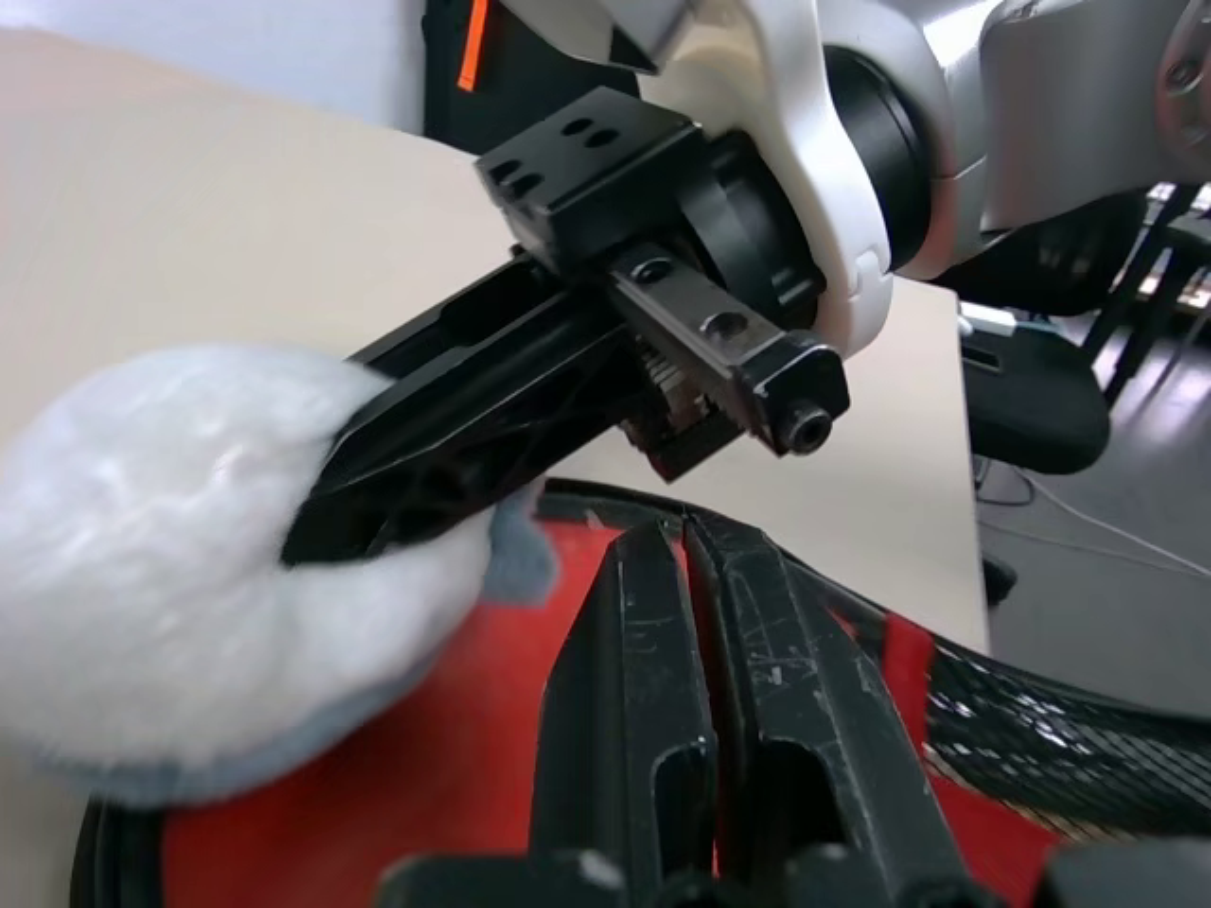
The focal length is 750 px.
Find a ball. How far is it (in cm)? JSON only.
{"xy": [171, 547], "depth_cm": 9.6}
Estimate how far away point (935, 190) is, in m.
0.137
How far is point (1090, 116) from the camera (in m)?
0.131
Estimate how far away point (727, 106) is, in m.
0.123
